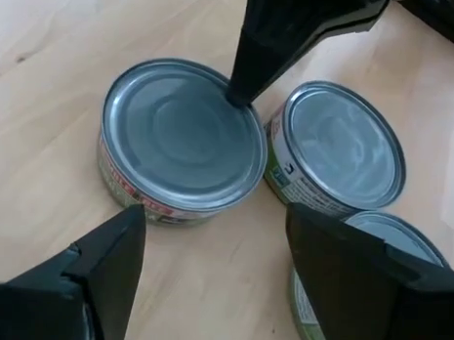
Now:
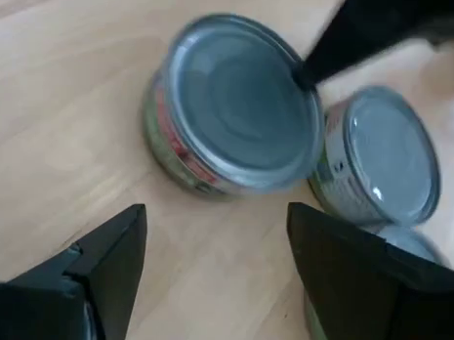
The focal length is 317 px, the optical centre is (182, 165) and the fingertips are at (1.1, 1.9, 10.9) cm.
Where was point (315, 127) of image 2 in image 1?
[258, 137]
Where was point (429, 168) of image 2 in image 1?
[388, 147]
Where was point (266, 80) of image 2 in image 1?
[201, 108]
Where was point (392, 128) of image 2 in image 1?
[338, 116]
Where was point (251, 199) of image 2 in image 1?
[215, 220]
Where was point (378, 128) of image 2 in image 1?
[321, 120]
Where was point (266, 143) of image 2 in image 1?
[213, 165]
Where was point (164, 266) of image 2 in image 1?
[137, 306]
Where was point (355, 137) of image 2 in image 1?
[298, 135]
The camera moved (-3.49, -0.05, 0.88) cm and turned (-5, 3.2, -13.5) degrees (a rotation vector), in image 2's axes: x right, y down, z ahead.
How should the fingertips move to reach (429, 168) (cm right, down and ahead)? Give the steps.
Match in image 1: (388, 147)
Lens distortion: small
With the camera's turn undone = (388, 147) rotated by (5, -3.2, 13.5) degrees = (366, 166)
Disparity in x = 366 - 429 = -63 px
Pixels from centre = 366 - 182 = 184 px
Depth = (focal length · move right - pixels from centre · move ahead) / disparity = (317 · (-3.49) - 184 · 0.88) / (-63) = (-1106.33 - 161.92) / (-63) = -1268.25 / (-63) = 20.1 cm
Right of the camera ≈ 15.8 cm
Down from the camera ≈ 0.2 cm
From the fingertips = (right, down, depth) - fingertips = (15.8, 0.2, 20.1) - (1.1, 1.9, 10.9) = (14.7, -1.7, 9.2) cm
Would closing now pinch that exact spot? no
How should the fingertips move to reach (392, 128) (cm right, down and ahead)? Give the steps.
Match in image 1: (338, 116)
Lens distortion: small
With the camera's turn undone = (338, 116) rotated by (5, -3.2, 13.5) degrees = (329, 125)
Disparity in x = 329 - 392 = -63 px
Pixels from centre = 329 - 182 = 147 px
Depth = (focal length · move right - pixels from centre · move ahead) / disparity = (317 · (-3.49) - 147 · 0.88) / (-63) = (-1106.33 - 129.36) / (-63) = -1235.69 / (-63) = 19.6 cm
Right of the camera = (x - centre x) · depth / focal length = (392 - 182) · 19.6 / 317 = 13.0 cm
Down from the camera = (y - centre y) · depth / focal length = (128 - 165) · 19.6 / 317 = -2.3 cm
From the fingertips = (right, down, depth) - fingertips = (13.0, -2.3, 19.6) - (1.1, 1.9, 10.9) = (11.9, -4.2, 8.7) cm
Would closing now pinch that exact spot? no
